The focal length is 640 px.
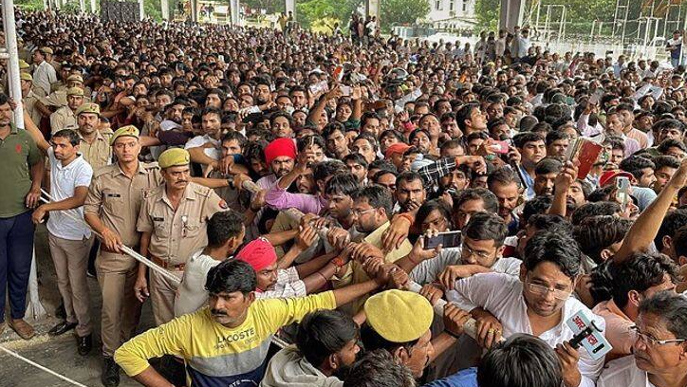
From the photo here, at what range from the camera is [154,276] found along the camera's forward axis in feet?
13.4

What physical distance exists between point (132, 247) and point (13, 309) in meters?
1.34

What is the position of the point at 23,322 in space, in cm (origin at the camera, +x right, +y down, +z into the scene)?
(-244, 99, 489)

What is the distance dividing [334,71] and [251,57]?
547cm

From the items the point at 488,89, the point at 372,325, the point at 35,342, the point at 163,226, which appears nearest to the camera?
the point at 372,325

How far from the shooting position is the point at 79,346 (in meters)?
4.73

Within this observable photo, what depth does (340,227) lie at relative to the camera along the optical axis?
11.9 ft

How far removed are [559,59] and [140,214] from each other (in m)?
17.0

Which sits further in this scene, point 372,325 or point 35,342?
point 35,342

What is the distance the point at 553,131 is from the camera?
6.19 meters

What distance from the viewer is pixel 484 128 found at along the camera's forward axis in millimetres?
6941

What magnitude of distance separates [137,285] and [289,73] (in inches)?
377

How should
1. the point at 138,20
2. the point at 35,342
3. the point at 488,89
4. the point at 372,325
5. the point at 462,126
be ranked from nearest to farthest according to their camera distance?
the point at 372,325
the point at 35,342
the point at 462,126
the point at 488,89
the point at 138,20

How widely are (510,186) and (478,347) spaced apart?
1.43 metres

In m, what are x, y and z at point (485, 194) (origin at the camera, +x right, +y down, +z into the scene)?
(0.81, 0.01, 3.64)

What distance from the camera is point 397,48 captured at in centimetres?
2190

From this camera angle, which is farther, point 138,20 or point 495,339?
point 138,20

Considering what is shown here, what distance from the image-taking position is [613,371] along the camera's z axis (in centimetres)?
238

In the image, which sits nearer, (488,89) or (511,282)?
(511,282)

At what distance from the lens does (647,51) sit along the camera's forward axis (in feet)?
76.4

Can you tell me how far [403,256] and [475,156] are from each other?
207 centimetres

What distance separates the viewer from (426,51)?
2078 centimetres

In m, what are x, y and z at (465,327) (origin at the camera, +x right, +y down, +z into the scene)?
(0.49, 0.54, 2.55)
